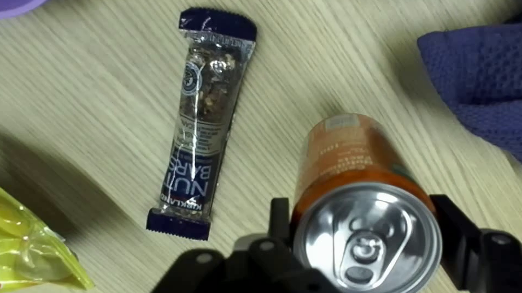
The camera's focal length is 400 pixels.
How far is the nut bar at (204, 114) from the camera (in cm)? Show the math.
Actual size ~ 15.8 cm
Opposite edges: (184, 237), (221, 10)
Size in pixels = sqrt((221 - 184)**2 + (237 - 10)**2) = 230 px
Distance from the camera = focal length * actual size / size in pixels = 400 * 15.8 / 230 = 27.5 cm
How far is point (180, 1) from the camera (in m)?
0.244
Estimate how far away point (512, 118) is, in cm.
20.9
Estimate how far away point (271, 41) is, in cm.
25.3
